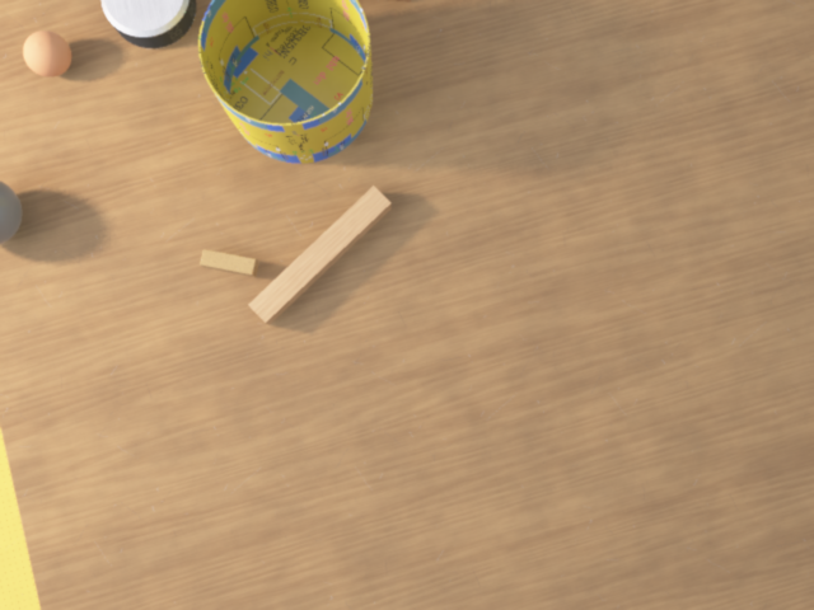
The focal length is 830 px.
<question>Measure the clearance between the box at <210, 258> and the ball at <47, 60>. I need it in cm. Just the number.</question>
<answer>22.4</answer>
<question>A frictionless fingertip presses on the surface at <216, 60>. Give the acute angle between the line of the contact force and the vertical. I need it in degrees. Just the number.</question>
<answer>89</answer>
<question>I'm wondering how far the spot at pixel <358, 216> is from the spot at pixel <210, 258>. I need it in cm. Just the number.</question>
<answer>14.4</answer>
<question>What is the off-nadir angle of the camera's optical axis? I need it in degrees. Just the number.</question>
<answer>7</answer>
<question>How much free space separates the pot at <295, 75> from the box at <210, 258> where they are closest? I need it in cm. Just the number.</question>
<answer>10.1</answer>
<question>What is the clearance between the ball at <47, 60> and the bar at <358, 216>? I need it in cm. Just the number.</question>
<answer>29.2</answer>
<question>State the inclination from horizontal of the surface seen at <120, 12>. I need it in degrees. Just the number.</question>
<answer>0</answer>
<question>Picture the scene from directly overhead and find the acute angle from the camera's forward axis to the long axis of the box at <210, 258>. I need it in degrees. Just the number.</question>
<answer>79</answer>
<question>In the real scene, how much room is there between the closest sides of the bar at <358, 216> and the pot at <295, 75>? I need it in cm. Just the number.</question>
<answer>5.1</answer>
